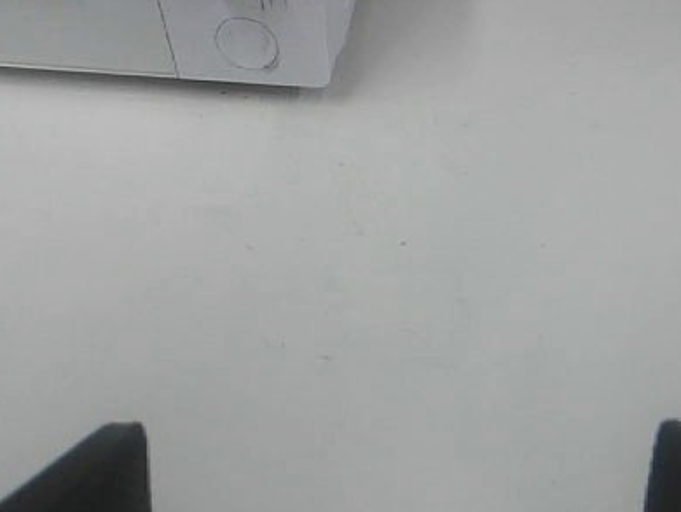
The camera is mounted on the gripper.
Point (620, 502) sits 0.365 m from the camera.
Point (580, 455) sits 0.379 m from the camera.
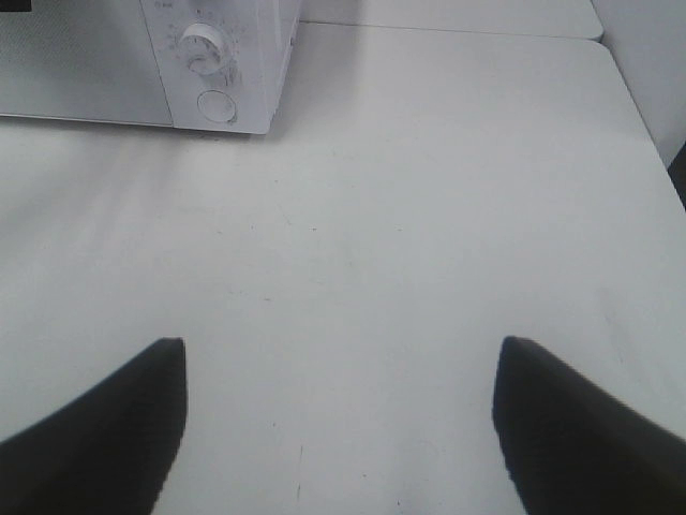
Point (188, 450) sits 0.345 m from the camera.
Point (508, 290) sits 0.431 m from the camera.
